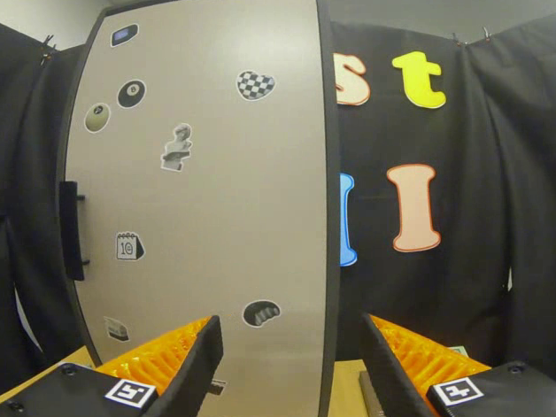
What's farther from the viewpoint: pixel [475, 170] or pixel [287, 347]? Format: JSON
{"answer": "pixel [475, 170]"}

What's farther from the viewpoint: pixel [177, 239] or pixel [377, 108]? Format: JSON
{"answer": "pixel [377, 108]"}

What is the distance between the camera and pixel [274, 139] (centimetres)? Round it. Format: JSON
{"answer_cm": 31}

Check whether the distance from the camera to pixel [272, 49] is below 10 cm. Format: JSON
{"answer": false}

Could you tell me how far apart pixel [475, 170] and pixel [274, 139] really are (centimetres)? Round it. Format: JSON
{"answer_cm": 77}

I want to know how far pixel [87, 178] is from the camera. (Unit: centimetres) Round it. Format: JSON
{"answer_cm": 31}

